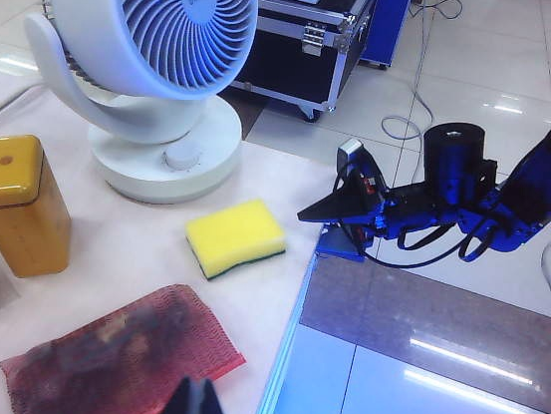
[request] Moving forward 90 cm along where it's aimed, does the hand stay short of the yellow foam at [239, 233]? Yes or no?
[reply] no
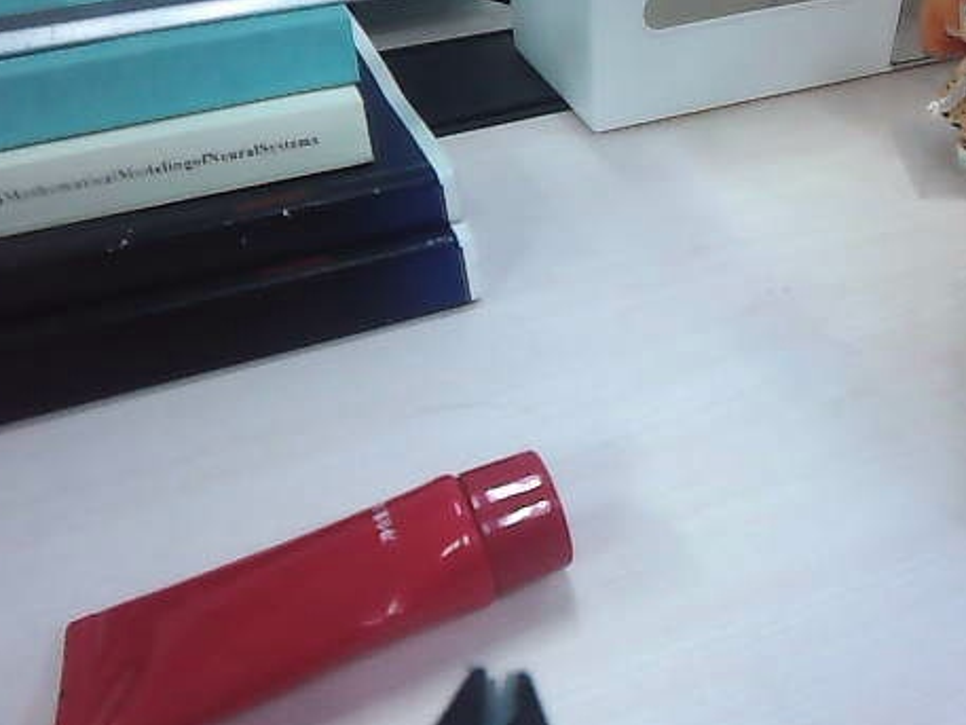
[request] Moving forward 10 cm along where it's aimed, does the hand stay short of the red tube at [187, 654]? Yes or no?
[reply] no
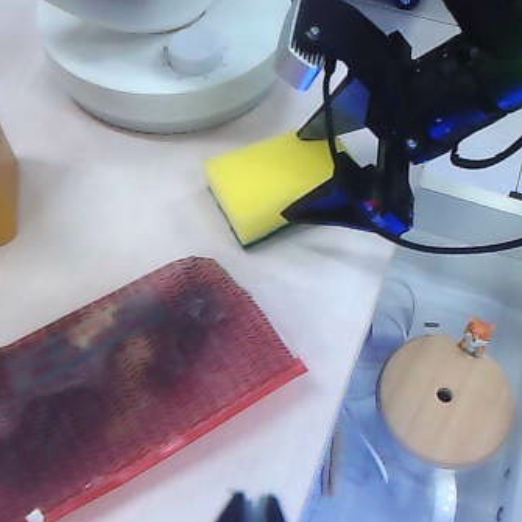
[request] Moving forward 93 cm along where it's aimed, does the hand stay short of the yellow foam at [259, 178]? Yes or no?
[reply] no
